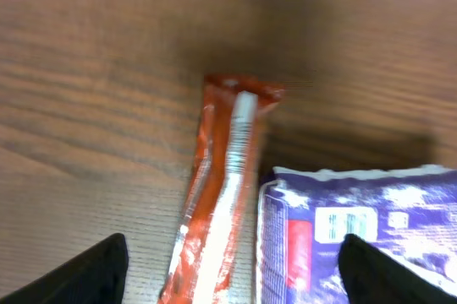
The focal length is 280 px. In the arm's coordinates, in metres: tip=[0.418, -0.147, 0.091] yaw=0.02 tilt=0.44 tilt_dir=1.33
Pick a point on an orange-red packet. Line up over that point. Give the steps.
Orange-red packet: pixel (217, 194)
Spot straight below the gripper: (216, 202)
Gap right in the picture ≈ 0.001 m
Gap up in the picture ≈ 0.005 m
Picture right, in the arm's axes = (cos(yaw), sin(yaw)) = (cos(0.02), sin(0.02)) = (1.000, 0.020)
Picture up, in the arm's axes = (-sin(yaw), cos(yaw)) = (-0.020, 1.000)
Move = gap right × picture right + gap up × picture up = 0.001 × (1.000, 0.020) + 0.005 × (-0.020, 1.000) = (0.001, 0.005) m
Target = tip + move = (0.418, -0.147) + (0.001, 0.005) = (0.419, -0.142) m
Distance to move = √(0.001² + 0.005²) = 0.005 m
Lined up already (within 0.02 m)? 0.005 < 0.02, so yes
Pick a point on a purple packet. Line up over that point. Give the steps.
Purple packet: pixel (366, 228)
Spot straight below the gripper: (216, 202)
Gap right in the picture ≈ 0.082 m
Gap up in the picture ≈ -0.009 m
Picture right, in the arm's axes = (cos(yaw), sin(yaw)) = (cos(0.02), sin(0.02)) = (1.000, 0.020)
Picture up, in the arm's axes = (-sin(yaw), cos(yaw)) = (-0.020, 1.000)
Move = gap right × picture right + gap up × picture up = 0.082 × (1.000, 0.020) + (-0.009) × (-0.020, 1.000) = (0.082, -0.007) m
Target = tip + move = (0.418, -0.147) + (0.082, -0.007) = (0.500, -0.154) m
Distance to move = √(0.082² + (-0.007)²) = 0.082 m
Lined up already (within 0.02 m)? 0.082 ≥ 0.02, so no
